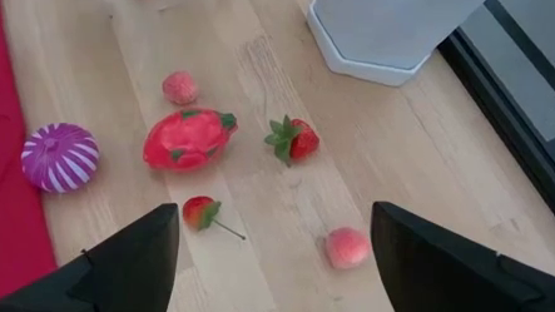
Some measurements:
**Estimate the camera's range to the point at (29, 168). I need it in centimeters.**
28.0 cm

**Guess how far the point at (315, 45) is from the lens. I need it in centimeters.**
40.7 cm

**Find which of the point at (105, 82) and the point at (144, 263) lies farther from the camera.**
The point at (105, 82)

**Need the closer of the point at (272, 34) and the point at (54, 218) to the camera.**
The point at (54, 218)

**please estimate depth for the point at (405, 167)
I need it in centimeters.**
36.7 cm

**In the actual world, the point at (144, 263) is how far from the point at (29, 168) (centimeters)?**
25.9 cm

